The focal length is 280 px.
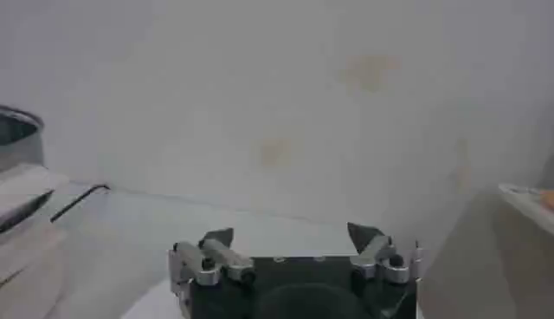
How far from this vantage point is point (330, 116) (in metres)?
0.544

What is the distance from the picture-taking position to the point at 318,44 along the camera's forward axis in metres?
0.497

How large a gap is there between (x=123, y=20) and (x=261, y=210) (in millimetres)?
445

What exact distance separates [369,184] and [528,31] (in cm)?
37.0

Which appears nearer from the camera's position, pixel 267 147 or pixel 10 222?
pixel 10 222

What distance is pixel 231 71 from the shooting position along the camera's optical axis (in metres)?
0.524

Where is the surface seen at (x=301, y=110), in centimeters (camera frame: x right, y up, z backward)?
(4.3, 10.1, -54.3)

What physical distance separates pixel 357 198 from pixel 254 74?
12.94 inches

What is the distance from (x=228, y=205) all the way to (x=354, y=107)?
0.330 m

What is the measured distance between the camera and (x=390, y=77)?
0.510 metres

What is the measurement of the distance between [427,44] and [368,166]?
0.241 meters

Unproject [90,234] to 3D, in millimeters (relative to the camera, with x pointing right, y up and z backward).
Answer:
(-322, -121, -477)

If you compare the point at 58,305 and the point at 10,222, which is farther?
the point at 58,305

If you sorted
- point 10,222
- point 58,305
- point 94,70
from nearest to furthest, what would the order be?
1. point 10,222
2. point 58,305
3. point 94,70

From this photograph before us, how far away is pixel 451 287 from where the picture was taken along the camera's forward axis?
0.666 m

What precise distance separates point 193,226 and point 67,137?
1.118ft

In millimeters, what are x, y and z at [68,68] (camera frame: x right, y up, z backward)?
(-407, 184, -539)

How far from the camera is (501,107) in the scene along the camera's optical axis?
0.516m

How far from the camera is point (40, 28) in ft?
1.694

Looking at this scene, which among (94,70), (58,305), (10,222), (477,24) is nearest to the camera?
(10,222)

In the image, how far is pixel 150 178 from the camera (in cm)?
61.7

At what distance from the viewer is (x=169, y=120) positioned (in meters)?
0.566

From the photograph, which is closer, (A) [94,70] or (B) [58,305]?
(B) [58,305]
